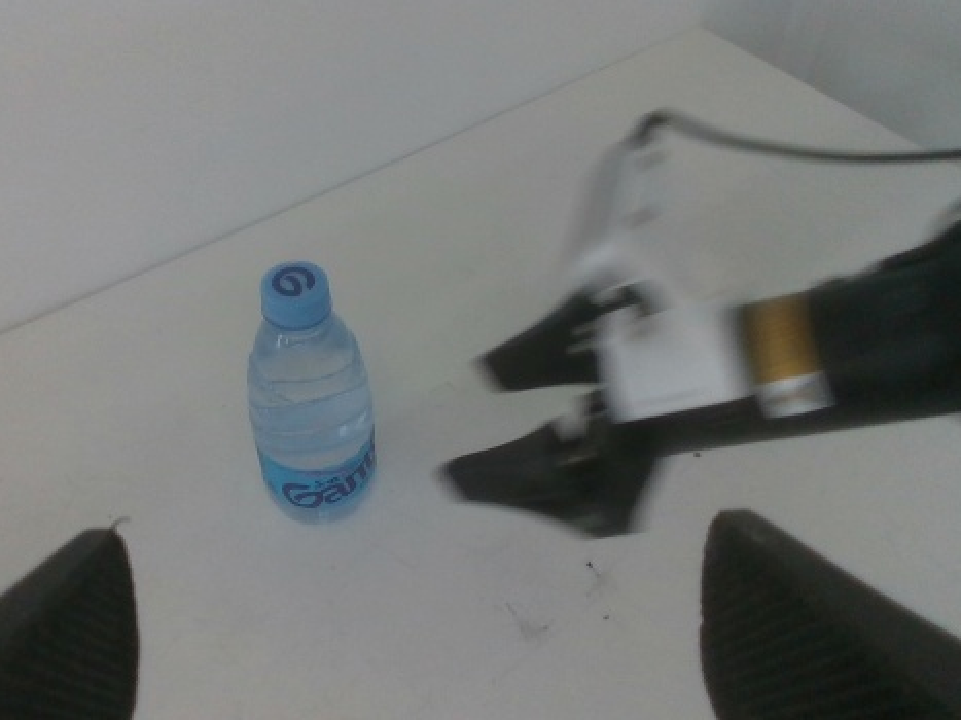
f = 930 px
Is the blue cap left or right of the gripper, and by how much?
left by 4 cm
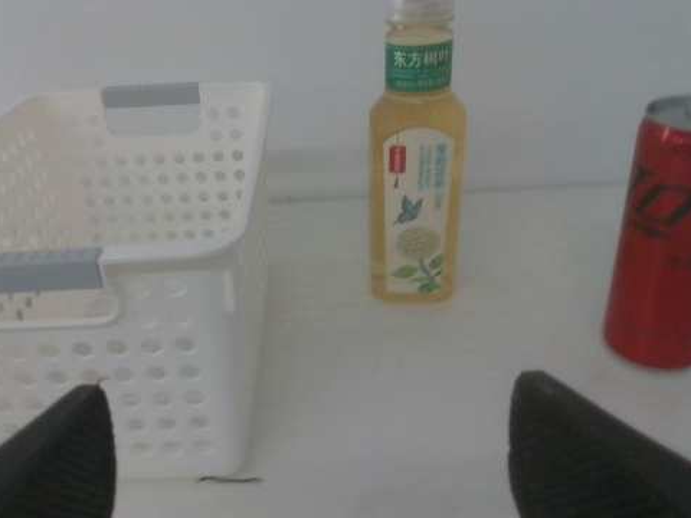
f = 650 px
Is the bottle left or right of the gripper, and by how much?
right by 7 cm
